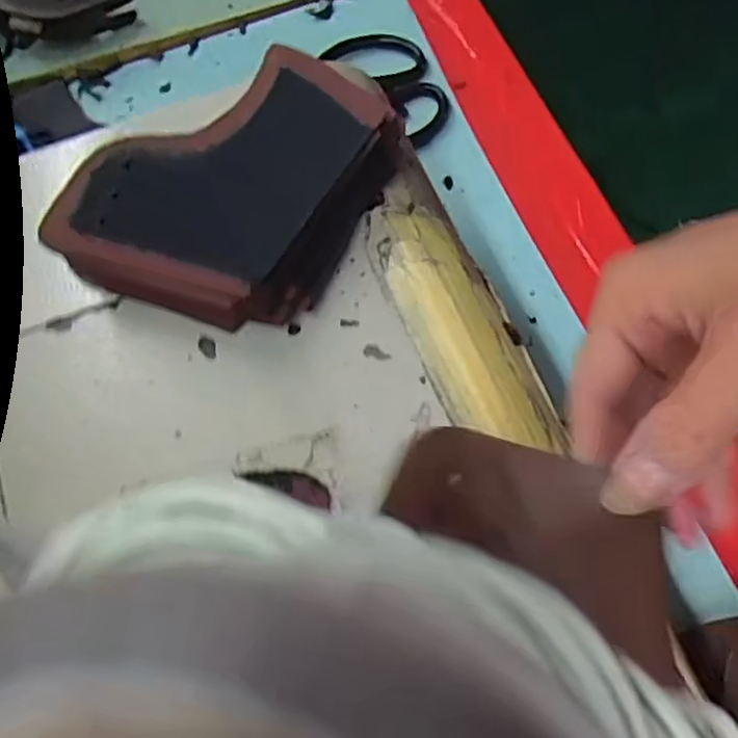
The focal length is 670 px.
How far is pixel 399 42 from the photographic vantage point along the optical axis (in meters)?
0.506

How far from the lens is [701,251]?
196mm

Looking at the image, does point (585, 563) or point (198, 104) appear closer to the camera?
point (585, 563)

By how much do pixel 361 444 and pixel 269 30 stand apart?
399 mm

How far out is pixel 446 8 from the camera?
0.515m

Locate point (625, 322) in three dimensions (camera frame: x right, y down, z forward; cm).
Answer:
(8.0, -1.4, 21.0)

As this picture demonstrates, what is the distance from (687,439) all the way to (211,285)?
0.556 feet

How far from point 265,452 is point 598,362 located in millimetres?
127

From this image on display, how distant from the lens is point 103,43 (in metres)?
0.518

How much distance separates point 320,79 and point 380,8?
27.7 cm

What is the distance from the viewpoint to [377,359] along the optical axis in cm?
27.2

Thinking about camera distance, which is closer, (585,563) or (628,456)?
(628,456)

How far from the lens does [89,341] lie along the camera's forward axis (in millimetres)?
284

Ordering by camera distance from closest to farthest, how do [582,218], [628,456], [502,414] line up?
[628,456], [502,414], [582,218]

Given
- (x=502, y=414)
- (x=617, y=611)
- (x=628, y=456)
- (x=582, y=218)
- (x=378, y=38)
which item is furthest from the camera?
(x=378, y=38)

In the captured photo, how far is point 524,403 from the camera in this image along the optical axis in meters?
0.269

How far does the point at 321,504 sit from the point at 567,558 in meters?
0.088

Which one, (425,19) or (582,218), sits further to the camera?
(425,19)

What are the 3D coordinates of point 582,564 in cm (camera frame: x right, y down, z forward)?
(7.1, 6.5, 22.4)

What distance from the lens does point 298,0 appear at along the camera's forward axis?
0.529 meters

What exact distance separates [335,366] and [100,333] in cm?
10.2

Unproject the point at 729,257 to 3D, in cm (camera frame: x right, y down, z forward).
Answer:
(10.1, -3.1, 18.9)

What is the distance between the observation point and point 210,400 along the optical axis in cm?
26.9
